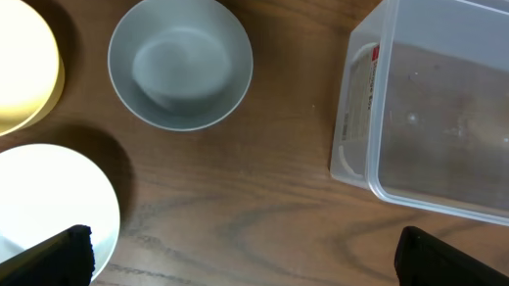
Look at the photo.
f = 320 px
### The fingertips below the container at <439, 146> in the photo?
Yes.

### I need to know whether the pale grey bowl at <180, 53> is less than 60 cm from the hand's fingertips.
Yes.

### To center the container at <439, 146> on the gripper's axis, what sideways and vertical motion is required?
Right by 21.8 cm / down by 9.5 cm.

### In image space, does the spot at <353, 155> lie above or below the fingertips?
Above.

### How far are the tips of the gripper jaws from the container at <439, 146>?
33.3 cm.

